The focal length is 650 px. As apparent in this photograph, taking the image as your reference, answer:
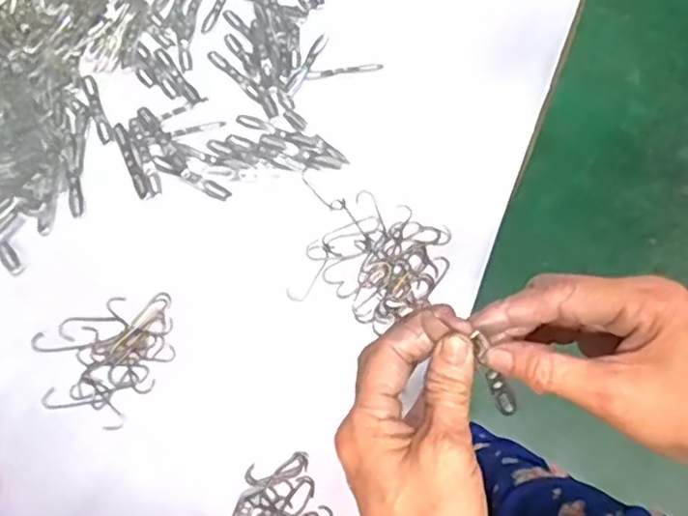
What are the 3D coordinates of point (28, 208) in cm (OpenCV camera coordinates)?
(-22.0, -3.5, 45.6)

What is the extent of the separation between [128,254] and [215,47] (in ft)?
0.616

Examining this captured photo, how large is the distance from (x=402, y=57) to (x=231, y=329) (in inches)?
10.22

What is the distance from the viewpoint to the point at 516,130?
0.502m

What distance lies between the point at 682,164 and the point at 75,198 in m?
1.326

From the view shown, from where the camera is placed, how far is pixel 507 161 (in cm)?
48.8

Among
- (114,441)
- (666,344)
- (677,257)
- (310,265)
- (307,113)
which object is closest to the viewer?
(666,344)

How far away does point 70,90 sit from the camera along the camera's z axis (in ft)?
1.648

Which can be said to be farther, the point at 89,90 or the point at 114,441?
the point at 89,90

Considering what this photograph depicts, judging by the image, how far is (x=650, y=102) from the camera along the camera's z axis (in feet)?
4.814

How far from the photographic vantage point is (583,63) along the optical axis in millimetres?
1492

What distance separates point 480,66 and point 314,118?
0.145 m

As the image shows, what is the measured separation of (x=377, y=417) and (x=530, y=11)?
411mm

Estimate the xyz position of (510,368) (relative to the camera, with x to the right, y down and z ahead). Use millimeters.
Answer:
(74, 49, 291)

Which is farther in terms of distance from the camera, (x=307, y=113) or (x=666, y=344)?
(x=307, y=113)

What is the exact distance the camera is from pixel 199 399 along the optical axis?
41.3 centimetres

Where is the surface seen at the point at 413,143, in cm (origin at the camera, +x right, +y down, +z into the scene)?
(5.2, -8.6, 49.2)

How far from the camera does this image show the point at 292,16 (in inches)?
21.14

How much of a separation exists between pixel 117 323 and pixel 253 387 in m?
0.100

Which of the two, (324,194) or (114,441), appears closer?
(114,441)

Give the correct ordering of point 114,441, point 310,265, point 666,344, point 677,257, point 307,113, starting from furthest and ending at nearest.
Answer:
point 677,257 > point 307,113 > point 310,265 > point 114,441 > point 666,344

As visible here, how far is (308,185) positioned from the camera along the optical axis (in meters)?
0.473

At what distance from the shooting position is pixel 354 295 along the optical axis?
1.438 ft
